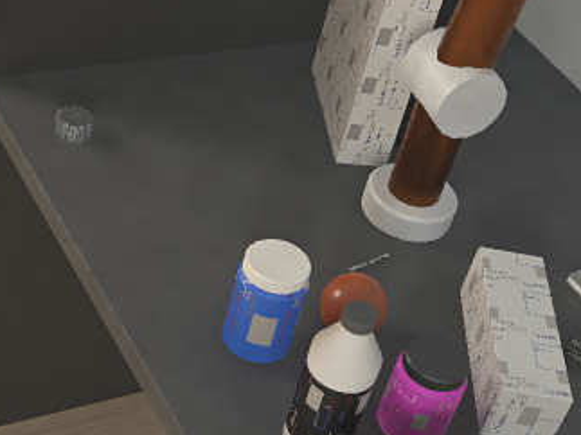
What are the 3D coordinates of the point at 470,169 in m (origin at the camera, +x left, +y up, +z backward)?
(-0.217, 0.057, -1.597)

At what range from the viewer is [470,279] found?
1386 millimetres

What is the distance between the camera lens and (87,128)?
1465 millimetres

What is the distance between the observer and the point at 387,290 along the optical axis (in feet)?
4.57

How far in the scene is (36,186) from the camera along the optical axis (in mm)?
1406

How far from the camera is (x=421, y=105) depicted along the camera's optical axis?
139.1 cm

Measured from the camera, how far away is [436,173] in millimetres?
1428

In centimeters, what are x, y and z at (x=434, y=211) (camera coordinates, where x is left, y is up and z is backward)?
(-15.9, 0.7, -145.8)

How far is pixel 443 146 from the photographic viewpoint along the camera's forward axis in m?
1.40

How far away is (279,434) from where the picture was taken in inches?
47.33

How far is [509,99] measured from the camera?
5.707ft
